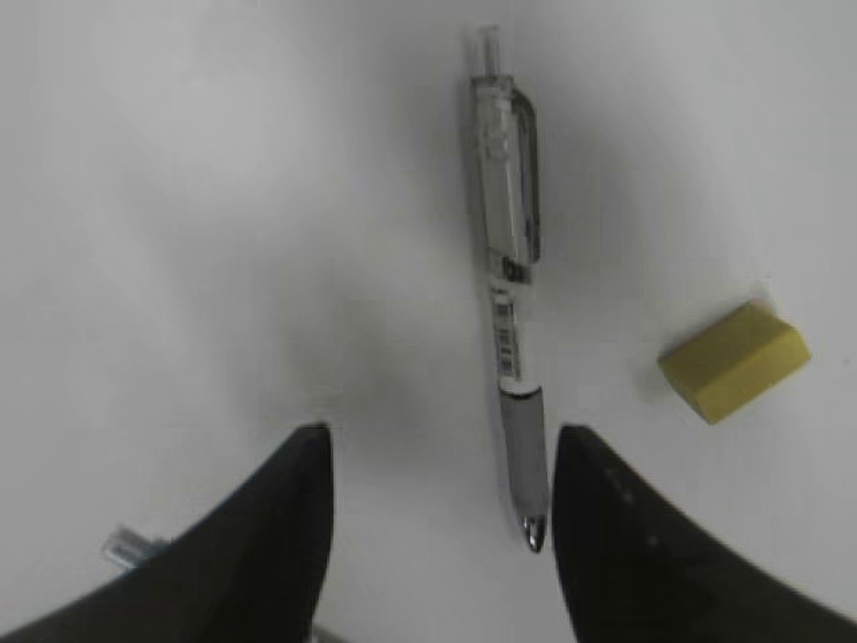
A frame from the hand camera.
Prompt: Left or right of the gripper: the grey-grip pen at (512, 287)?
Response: right

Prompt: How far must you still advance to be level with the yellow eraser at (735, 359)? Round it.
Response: 0.06m

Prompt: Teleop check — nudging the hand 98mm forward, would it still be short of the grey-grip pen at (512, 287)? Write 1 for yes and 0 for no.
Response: 0

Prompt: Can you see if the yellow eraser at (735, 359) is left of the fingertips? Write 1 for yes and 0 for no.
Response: 0

